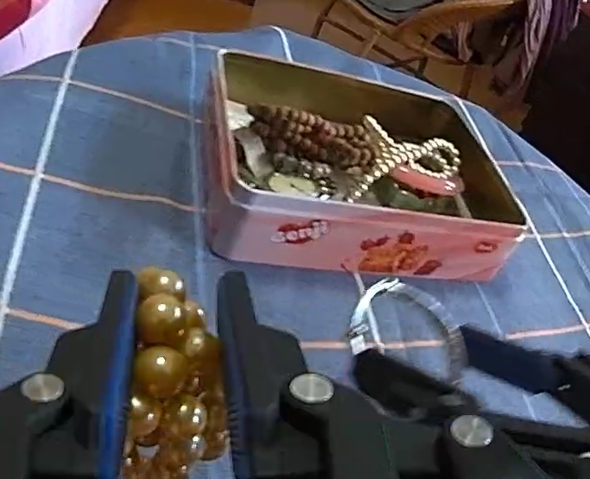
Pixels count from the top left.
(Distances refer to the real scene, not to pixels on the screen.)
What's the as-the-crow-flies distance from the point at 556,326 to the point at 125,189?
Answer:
about 29.3 centimetres
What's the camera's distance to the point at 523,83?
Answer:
about 117.2 centimetres
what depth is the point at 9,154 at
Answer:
about 25.2 centimetres
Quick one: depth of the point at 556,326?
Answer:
about 33.0 centimetres
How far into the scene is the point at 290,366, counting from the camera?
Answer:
about 9.0 centimetres
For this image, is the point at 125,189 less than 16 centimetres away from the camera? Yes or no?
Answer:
no
